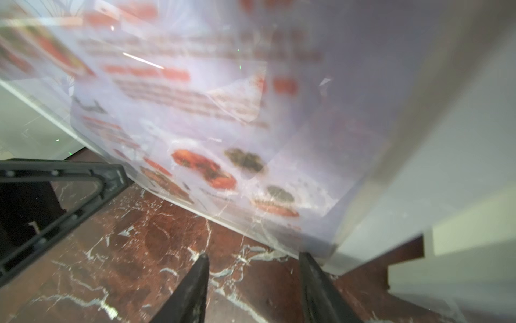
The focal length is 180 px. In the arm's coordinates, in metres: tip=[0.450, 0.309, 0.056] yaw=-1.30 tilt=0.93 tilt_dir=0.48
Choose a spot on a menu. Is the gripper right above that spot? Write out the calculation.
Menu: pixel (240, 101)
Where the gripper would land: (268, 259)
Gap right in the picture ≈ 0.013 m, ignoring height (the point only appears left of the landing spot because of the viewpoint)
Gap up in the picture ≈ 0.041 m
Picture right, in the arm's axes = (cos(yaw), sin(yaw)) = (cos(-1.30), sin(-1.30)) = (0.267, -0.964)
Picture up, in the arm's axes = (-sin(yaw), cos(yaw)) = (0.964, 0.267)
Move = gap right × picture right + gap up × picture up = 0.013 × (0.267, -0.964) + 0.041 × (0.964, 0.267) = (0.043, -0.002) m
New position = tip + move = (0.450, 0.309) + (0.043, -0.002) = (0.493, 0.307) m
Distance to move = √(0.043² + (-0.002)²) = 0.043 m
Lined up (within 0.02 m)? 0.043 ≥ 0.02, so no
